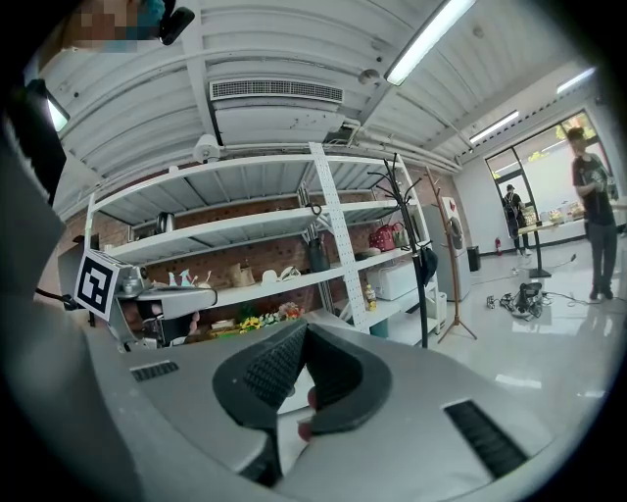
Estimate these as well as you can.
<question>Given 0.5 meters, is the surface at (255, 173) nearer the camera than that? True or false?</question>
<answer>false</answer>
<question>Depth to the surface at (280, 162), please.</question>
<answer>0.92 meters</answer>
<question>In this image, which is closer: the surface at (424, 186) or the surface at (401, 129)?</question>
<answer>the surface at (401, 129)</answer>
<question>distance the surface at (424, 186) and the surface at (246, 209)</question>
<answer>3.33 meters</answer>
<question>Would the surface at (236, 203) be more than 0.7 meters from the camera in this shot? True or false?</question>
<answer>true</answer>
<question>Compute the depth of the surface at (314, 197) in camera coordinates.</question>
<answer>1.63 meters</answer>
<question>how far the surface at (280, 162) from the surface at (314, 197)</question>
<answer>0.75 meters</answer>
